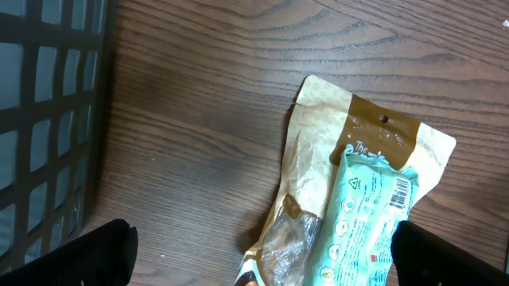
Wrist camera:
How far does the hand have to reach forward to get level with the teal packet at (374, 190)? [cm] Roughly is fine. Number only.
10

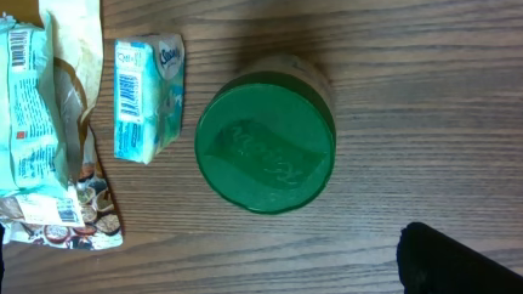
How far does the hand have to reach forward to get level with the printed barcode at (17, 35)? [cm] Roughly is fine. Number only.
18

